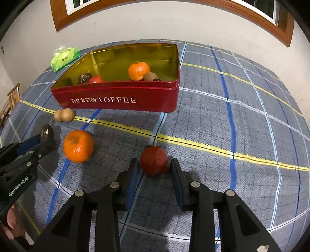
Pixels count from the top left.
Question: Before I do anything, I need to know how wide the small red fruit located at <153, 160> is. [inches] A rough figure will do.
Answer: From the image, the width of the small red fruit located at <153, 160> is estimated at 1 in.

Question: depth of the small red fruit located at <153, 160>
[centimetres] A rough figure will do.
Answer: The distance from the camera to the small red fruit located at <153, 160> is 11 cm.

